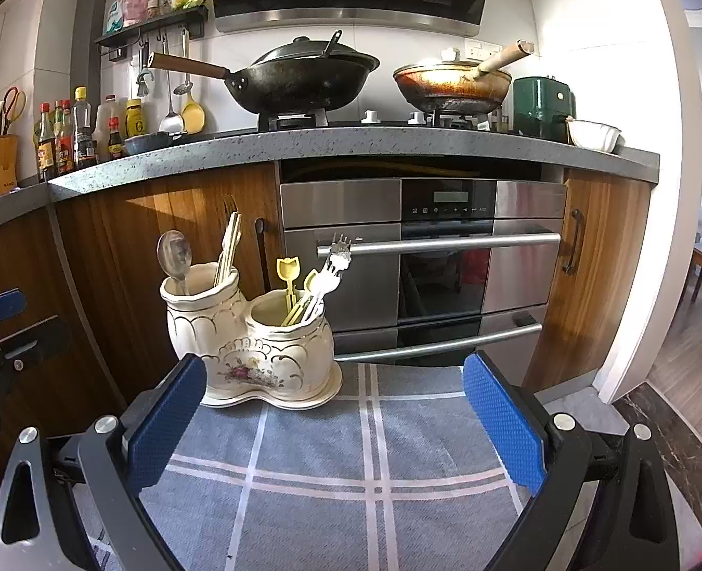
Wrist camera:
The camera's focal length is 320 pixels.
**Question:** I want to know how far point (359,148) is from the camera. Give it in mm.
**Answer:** 445

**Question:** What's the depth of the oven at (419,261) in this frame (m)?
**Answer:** 0.57

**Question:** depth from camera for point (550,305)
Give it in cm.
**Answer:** 68

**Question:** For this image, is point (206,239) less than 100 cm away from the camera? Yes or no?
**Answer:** yes

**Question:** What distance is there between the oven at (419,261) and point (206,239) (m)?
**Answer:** 0.38

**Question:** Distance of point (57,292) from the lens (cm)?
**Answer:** 43

